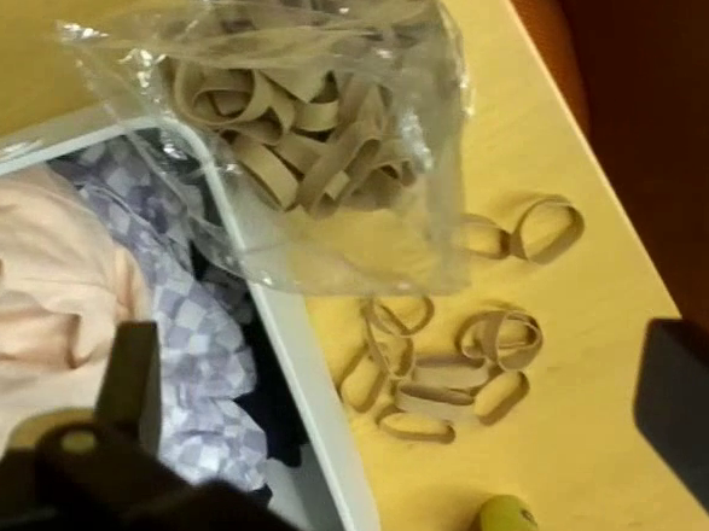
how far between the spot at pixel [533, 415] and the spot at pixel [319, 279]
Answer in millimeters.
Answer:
Roughly 267 millimeters.
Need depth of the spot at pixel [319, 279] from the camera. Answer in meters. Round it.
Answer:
Roughly 0.42 meters.
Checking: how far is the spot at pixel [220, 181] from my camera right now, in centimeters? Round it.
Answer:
Roughly 38 centimeters.
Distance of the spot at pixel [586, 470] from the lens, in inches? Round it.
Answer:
Roughly 25 inches.
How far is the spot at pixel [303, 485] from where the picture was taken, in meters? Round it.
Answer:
Roughly 0.64 meters.
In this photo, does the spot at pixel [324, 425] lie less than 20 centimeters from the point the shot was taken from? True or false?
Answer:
False.
